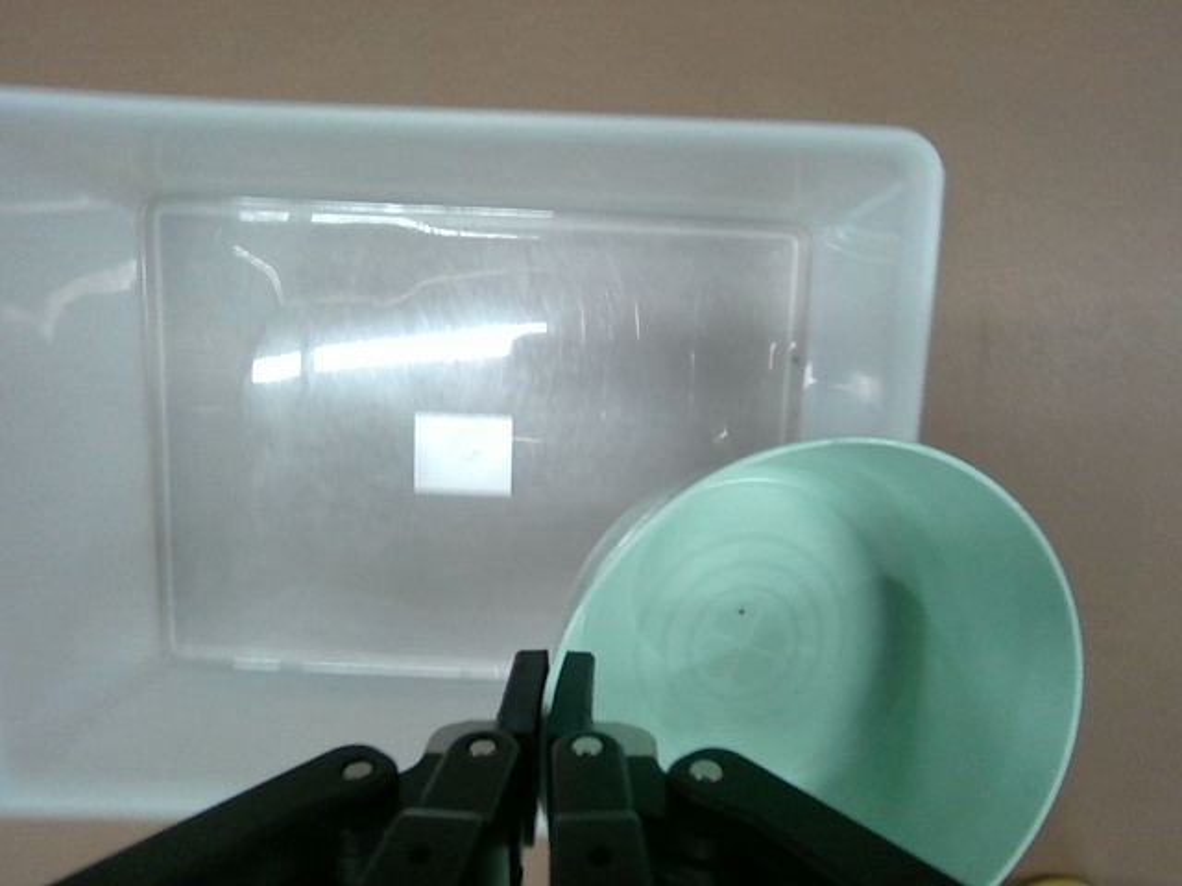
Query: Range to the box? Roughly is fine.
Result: 33 centimetres.
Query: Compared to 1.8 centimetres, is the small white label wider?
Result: Yes.
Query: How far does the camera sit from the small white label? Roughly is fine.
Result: 33 centimetres.
